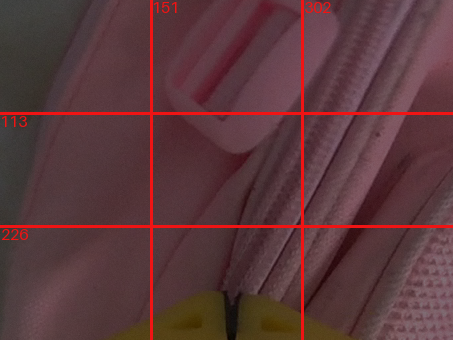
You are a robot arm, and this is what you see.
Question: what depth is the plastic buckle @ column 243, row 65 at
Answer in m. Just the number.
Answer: 0.102

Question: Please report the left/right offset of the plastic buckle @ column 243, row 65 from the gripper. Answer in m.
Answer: right: 0.002

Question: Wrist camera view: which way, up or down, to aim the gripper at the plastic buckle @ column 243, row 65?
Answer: up

